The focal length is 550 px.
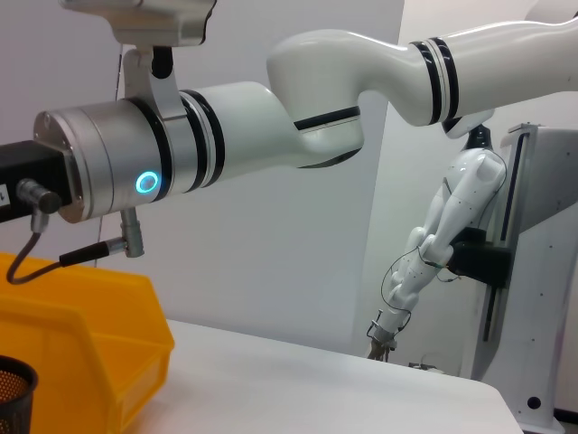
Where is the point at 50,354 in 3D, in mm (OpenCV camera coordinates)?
(-169, 98, 403)

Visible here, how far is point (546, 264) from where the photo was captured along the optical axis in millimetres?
1934

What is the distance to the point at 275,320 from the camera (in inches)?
32.82

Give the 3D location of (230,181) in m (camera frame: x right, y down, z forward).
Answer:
(-0.079, -0.058, 0.828)

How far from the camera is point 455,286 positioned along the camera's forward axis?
2519 mm

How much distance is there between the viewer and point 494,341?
6.652ft

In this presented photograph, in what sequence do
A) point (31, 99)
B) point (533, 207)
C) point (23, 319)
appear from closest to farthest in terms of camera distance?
point (23, 319) < point (31, 99) < point (533, 207)

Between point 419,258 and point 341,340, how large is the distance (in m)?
1.277

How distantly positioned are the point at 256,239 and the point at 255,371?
226mm

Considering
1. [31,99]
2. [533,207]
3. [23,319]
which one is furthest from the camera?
[533,207]

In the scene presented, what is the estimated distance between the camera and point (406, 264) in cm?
213.4

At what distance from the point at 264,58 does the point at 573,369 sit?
245.3 cm

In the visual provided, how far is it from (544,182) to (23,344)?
1898 millimetres

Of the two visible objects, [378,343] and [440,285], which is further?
[440,285]

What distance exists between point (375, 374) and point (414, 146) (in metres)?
1.983

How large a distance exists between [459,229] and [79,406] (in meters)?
1.770

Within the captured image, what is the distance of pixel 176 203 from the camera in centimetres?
83.9

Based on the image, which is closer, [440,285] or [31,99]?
[31,99]

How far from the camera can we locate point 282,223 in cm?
82.4

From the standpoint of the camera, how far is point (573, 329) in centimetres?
257.2

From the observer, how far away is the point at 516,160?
80.14 inches

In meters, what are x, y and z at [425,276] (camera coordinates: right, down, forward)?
(0.516, 0.205, 1.995)

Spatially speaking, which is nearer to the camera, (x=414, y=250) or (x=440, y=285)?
(x=414, y=250)
